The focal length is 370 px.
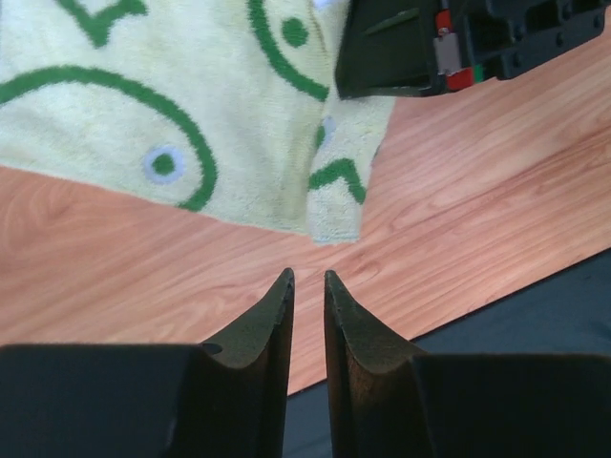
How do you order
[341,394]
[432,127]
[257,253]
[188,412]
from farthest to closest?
[257,253] → [432,127] → [341,394] → [188,412]

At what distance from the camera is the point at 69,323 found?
22.8 centimetres

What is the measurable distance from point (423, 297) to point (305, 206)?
9.2 cm

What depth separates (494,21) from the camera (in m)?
0.085

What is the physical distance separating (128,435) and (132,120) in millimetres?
182

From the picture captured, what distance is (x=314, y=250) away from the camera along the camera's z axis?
0.215m

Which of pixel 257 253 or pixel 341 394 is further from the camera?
pixel 257 253

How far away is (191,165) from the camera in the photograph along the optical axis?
0.187 m

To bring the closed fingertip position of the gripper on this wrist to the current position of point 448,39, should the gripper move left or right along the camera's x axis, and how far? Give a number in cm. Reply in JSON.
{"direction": "right", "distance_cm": 3.5}

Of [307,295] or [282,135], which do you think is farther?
[307,295]

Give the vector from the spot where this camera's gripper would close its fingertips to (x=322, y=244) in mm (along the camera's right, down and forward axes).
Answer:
(7, -13, 65)

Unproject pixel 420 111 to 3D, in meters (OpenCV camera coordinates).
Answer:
(0.056, -0.063, 0.192)

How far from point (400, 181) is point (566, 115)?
9.3cm

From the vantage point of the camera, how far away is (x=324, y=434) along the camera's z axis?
0.830 feet

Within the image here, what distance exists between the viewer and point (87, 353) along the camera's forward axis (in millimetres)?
34

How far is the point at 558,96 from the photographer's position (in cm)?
19.1

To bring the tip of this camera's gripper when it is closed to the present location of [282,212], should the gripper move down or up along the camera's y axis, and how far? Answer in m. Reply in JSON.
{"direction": "up", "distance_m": 0.031}

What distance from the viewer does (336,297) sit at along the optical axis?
0.113 m

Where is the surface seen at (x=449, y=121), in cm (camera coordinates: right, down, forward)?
(7.2, -5.8, 19.4)

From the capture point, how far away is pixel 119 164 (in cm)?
18.5

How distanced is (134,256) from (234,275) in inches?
2.31

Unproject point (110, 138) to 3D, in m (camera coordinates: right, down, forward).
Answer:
(-0.099, -0.046, 0.181)

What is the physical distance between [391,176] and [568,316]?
143 millimetres

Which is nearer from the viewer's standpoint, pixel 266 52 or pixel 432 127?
pixel 266 52

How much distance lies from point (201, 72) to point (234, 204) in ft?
0.216

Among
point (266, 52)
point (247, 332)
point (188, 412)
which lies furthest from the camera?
point (266, 52)

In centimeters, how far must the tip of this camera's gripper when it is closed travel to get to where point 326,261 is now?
6.9
